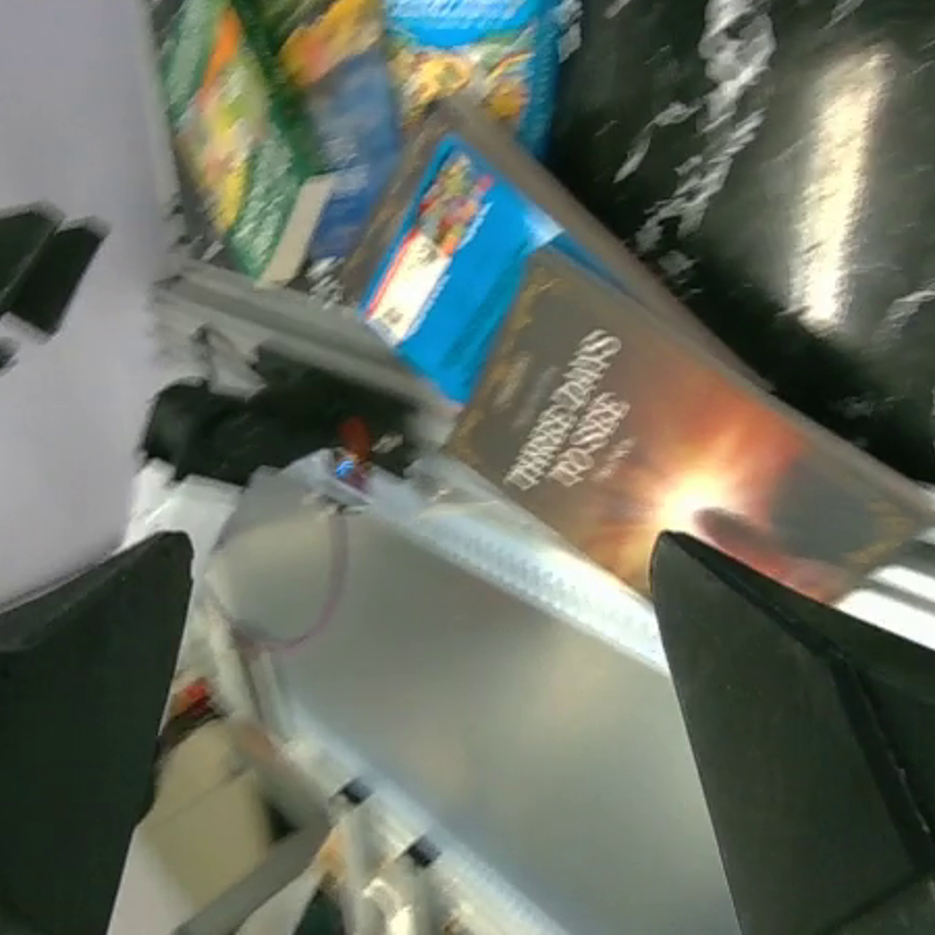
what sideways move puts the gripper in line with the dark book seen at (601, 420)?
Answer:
3.5 inches right
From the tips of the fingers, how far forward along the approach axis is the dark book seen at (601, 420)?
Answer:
7.4 inches
